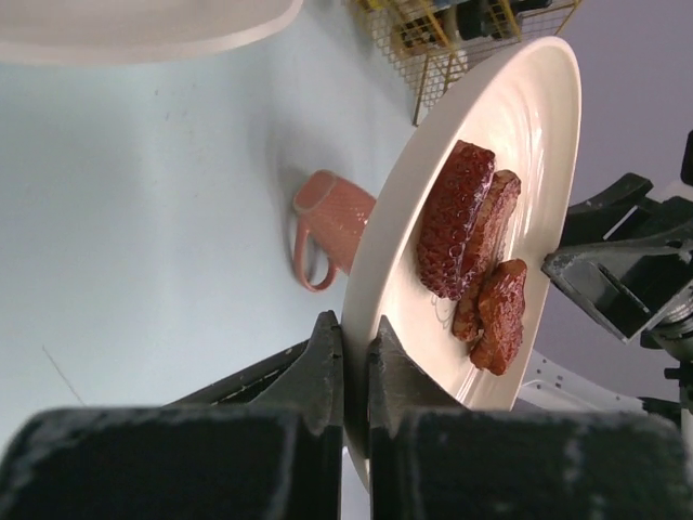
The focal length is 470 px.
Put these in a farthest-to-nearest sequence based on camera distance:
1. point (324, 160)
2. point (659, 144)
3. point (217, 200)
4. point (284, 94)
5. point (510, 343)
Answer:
point (659, 144) > point (324, 160) > point (284, 94) > point (217, 200) > point (510, 343)

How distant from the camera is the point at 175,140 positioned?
0.362 meters

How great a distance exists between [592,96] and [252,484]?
84.3 cm

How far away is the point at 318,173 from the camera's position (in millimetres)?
452

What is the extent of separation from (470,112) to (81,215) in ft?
0.930

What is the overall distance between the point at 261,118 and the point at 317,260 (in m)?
0.157

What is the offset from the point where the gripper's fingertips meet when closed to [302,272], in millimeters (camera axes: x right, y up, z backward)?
(-48, 7, -321)

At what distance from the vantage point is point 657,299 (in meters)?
0.275

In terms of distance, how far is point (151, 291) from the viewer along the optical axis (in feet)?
1.155

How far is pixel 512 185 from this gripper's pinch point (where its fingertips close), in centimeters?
8.4

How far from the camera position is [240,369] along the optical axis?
42.8 cm

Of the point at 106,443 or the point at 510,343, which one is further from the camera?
the point at 510,343

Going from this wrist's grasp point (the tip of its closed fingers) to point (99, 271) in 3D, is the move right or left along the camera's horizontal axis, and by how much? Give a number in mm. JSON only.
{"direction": "left", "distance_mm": 172}

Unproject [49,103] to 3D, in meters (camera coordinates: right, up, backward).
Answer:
(-0.183, 0.097, -0.292)

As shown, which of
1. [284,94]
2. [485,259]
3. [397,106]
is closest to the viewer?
[485,259]

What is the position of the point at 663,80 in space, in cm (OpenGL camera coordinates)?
(46.8, 26.5, -66.3)

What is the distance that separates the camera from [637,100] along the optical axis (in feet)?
2.254

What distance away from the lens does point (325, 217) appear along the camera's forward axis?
0.436 metres

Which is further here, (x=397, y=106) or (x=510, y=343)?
(x=397, y=106)

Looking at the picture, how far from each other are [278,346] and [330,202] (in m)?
0.152

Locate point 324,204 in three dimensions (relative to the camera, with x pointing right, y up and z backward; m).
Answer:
(-0.020, 0.051, -0.432)

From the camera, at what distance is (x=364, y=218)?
0.452 m

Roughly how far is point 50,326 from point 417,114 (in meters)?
0.524

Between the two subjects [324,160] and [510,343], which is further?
[324,160]

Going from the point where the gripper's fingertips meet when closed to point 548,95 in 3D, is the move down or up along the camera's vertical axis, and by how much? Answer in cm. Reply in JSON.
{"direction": "up", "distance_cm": 8.5}

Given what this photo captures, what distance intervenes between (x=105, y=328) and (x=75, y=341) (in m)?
0.020

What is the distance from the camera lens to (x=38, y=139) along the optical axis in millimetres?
289
